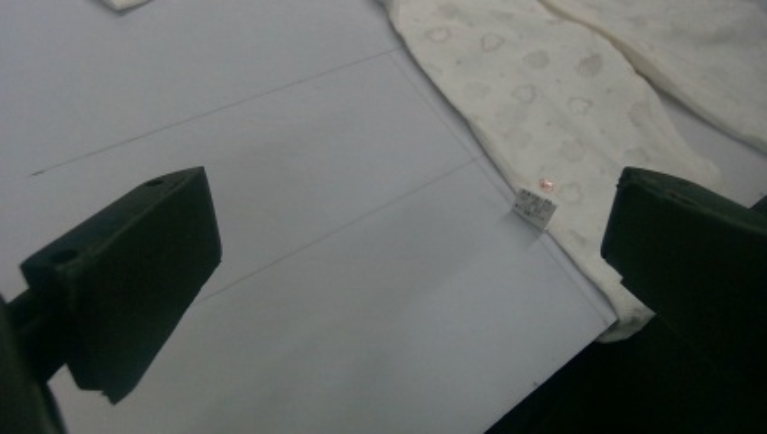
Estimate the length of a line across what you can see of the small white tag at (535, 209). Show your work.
True size ~ 1.9 cm
Edge pixels: (515, 199), (550, 218)
Size in pixels = sqrt((550 - 515)**2 + (218 - 199)**2) = 40 px
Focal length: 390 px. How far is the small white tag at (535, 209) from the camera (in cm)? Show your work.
Depth = focal length * true size / size in pixels = 390 * 1.9 / 40 = 18.5 cm
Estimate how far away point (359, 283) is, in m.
0.179
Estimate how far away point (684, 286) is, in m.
0.068
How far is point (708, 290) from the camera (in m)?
0.065
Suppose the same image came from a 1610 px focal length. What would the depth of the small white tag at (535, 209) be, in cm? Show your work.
Depth = focal length * true size / size in pixels = 1610 * 1.9 / 40 = 76.5 cm
